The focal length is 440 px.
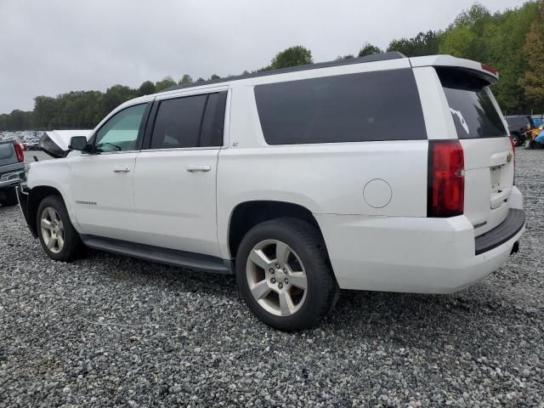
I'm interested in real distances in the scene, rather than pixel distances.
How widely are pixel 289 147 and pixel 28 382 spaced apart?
2235 millimetres

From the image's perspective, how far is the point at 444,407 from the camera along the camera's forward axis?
2359 millimetres

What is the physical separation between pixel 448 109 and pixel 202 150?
186cm

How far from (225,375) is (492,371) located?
1.62m

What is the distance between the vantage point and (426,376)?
2637 millimetres

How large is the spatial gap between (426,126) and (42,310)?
343 centimetres

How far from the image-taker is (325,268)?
295cm

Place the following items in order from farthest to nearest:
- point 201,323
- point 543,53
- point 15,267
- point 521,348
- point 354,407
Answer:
point 543,53, point 15,267, point 201,323, point 521,348, point 354,407

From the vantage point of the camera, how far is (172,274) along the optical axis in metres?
4.64

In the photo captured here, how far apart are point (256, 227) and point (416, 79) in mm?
1474

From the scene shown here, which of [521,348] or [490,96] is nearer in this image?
[521,348]

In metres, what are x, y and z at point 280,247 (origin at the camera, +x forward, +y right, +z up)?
(3.11, 0.06, -0.31)

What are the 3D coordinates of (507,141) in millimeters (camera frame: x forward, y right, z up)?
(3320, 1785, 473)

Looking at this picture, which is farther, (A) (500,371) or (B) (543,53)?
(B) (543,53)

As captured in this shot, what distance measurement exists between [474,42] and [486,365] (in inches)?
2242

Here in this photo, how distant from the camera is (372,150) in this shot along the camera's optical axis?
2652mm

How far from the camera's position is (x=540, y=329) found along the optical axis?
3.14 meters

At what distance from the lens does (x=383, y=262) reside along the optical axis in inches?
106

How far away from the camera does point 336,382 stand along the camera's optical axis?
2629 millimetres

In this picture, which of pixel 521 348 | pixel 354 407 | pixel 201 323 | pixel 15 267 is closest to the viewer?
pixel 354 407

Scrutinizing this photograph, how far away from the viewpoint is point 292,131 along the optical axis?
308 centimetres

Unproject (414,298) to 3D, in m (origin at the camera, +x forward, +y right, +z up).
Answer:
(3.71, 1.21, -0.80)

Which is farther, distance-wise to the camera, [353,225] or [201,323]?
[201,323]
